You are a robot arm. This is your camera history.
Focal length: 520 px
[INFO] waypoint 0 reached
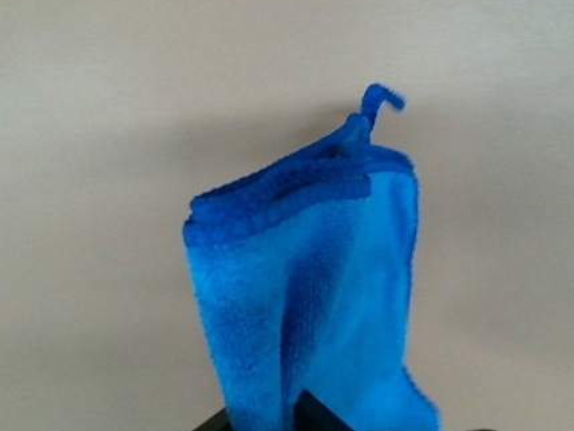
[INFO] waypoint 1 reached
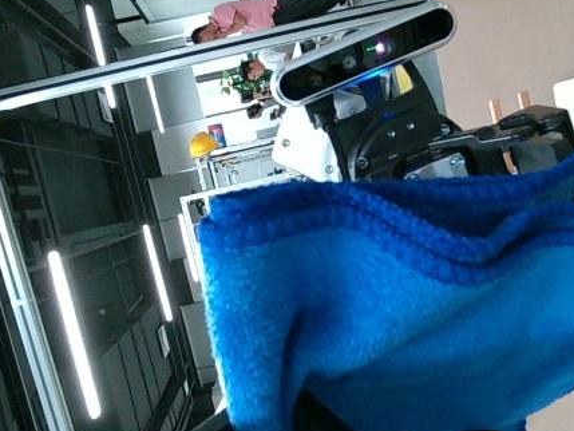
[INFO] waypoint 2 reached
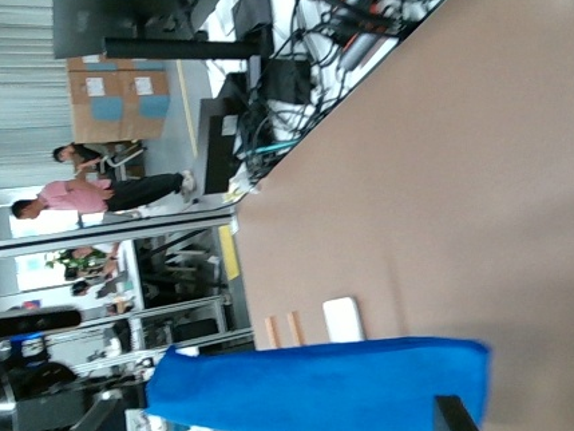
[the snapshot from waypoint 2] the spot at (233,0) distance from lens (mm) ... 1264
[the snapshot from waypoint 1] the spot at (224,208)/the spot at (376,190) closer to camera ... spot at (224,208)
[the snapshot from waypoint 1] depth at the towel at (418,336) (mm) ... 137
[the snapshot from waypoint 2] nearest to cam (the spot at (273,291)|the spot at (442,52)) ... spot at (442,52)
